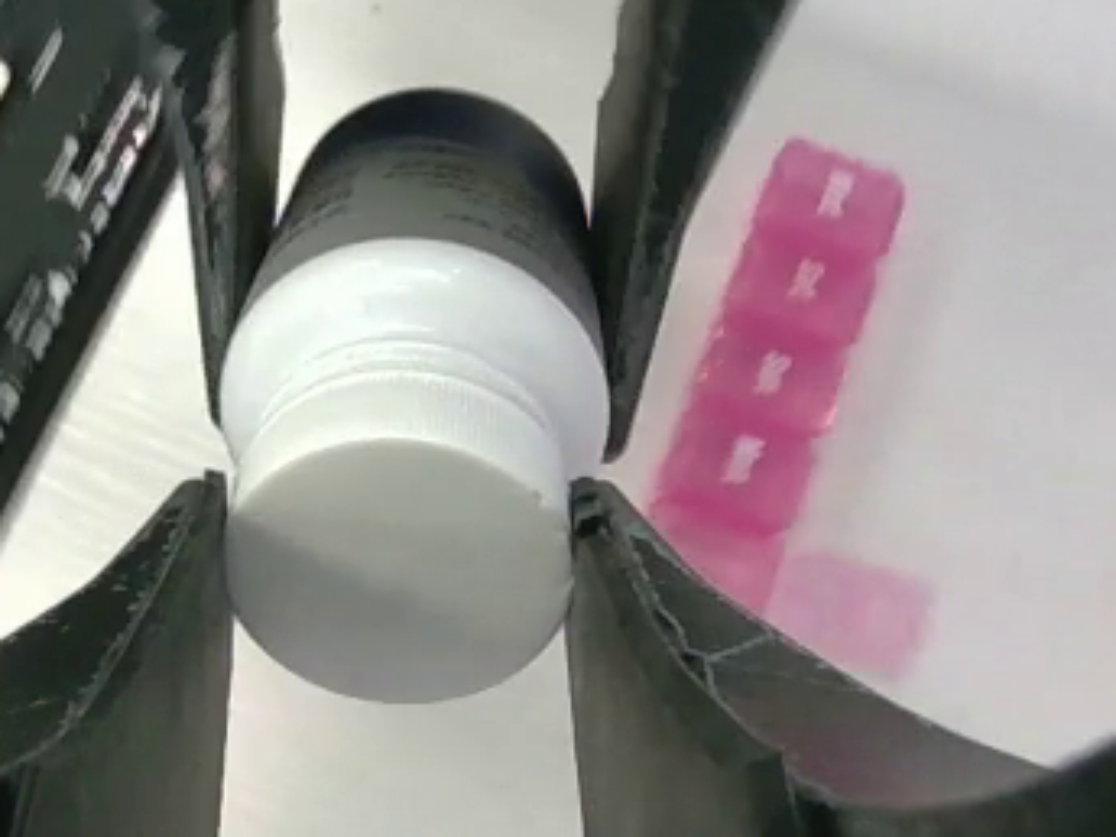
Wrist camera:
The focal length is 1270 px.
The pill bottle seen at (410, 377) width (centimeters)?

That'd be about 4.7 cm.

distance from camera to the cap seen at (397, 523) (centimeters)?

Roughly 13.2 cm from the viewpoint.

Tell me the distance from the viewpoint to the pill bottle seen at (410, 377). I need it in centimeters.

The pill bottle seen at (410, 377) sits about 13.5 cm away.

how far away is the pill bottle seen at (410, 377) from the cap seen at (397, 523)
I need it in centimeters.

Roughly 1.5 cm in a straight line.

